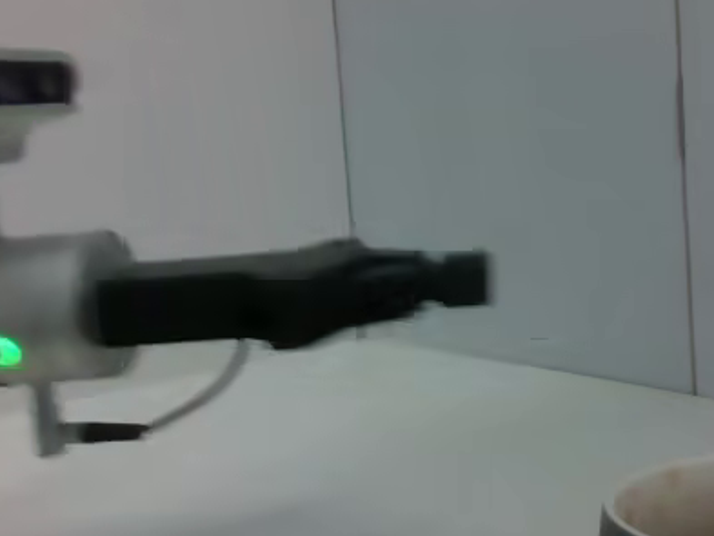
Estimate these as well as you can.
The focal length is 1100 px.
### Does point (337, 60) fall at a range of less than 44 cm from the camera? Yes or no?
No.

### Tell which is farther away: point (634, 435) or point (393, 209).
Point (393, 209).

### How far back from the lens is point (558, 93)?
Roughly 75.3 cm.

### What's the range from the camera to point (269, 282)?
Roughly 41.6 cm.

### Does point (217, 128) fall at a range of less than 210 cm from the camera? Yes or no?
Yes.

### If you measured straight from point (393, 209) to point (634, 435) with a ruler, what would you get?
Roughly 35.8 cm.

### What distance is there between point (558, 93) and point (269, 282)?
Roughly 39.8 cm.

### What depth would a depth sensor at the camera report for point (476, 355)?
Roughly 86.7 cm.

